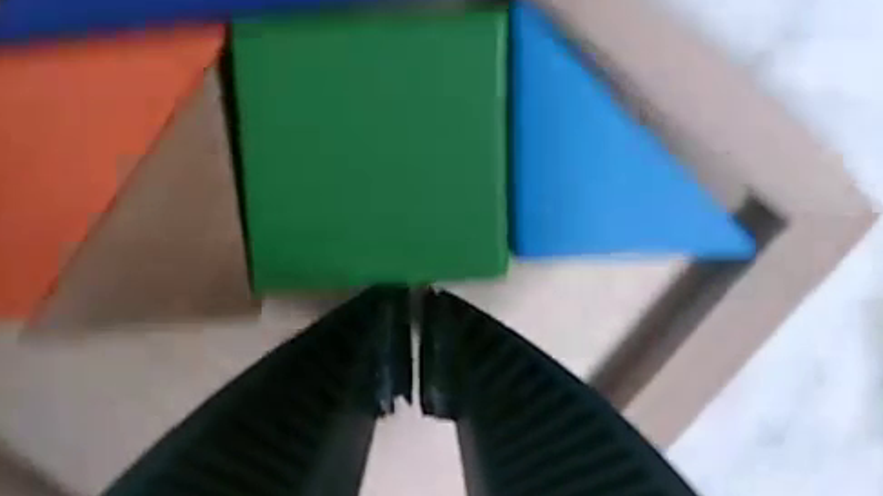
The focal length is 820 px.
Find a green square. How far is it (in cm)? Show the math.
Position in the image: (369, 111)
Edge pixels: (368, 13), (380, 282)
Apparent span = √((380 − 368)² + (282 − 13)²) = 269 px
Actual span ≈ 4.1 cm
Distance from the camera = focal length × actual span ÷ apparent span = 820 × 4.1 ÷ 269 = 12.5 cm
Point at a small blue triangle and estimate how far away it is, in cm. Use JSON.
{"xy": [600, 189], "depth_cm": 12.6}
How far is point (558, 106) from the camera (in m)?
0.123
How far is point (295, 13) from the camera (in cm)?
12.3
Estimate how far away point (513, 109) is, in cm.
12.4
